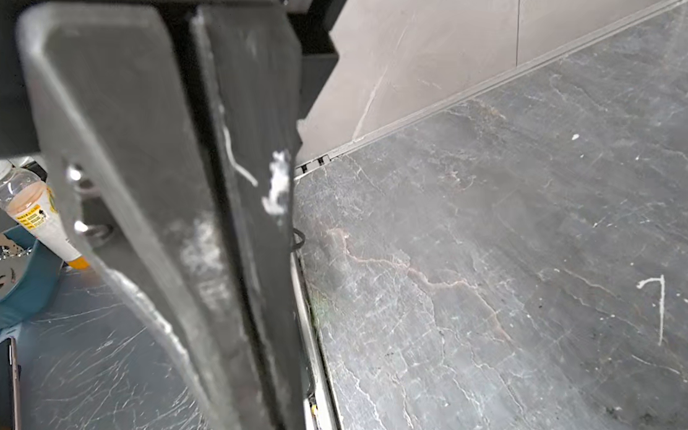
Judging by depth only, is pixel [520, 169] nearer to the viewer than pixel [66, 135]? nope
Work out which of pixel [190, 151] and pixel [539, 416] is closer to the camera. pixel [190, 151]
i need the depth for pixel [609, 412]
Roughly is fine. 356 mm
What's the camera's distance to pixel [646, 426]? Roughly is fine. 344 mm
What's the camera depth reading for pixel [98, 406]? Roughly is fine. 484 mm
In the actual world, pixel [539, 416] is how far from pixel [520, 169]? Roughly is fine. 286 mm
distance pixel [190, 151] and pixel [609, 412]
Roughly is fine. 411 mm
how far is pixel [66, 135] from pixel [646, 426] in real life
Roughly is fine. 434 mm
